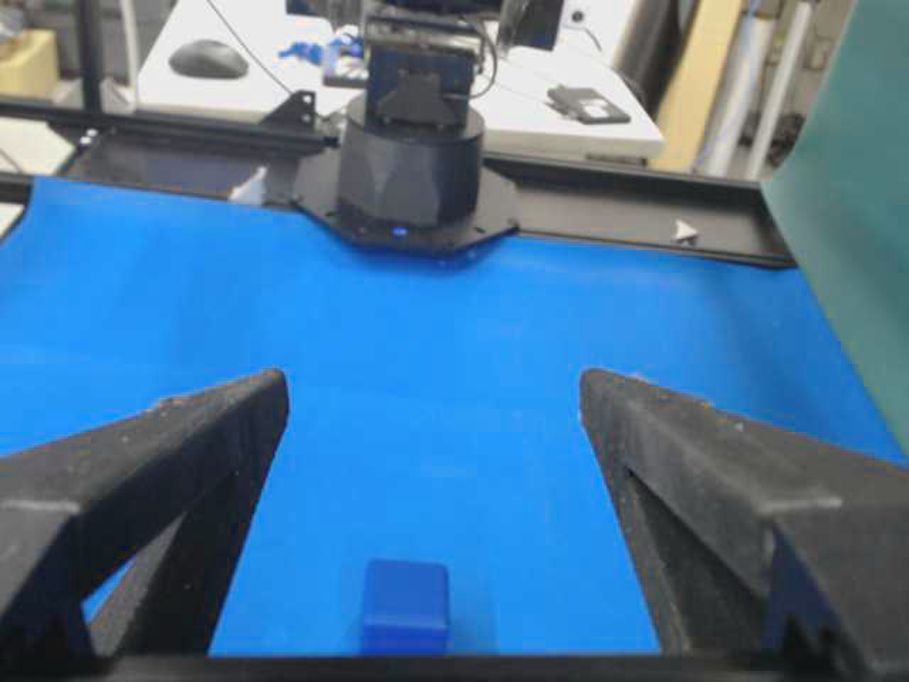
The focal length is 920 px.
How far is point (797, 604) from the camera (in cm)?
9.1
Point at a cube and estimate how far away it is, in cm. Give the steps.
Pixel: (404, 605)
Endpoints: (362, 607), (448, 607)
Span in the image = 448 − 362 = 86 px
Physical span ≈ 3.9 cm
Depth = focal length × physical span ÷ span in the image = 920 × 3.9 ÷ 86 = 41.7 cm
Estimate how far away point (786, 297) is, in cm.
79.4
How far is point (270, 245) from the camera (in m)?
0.747
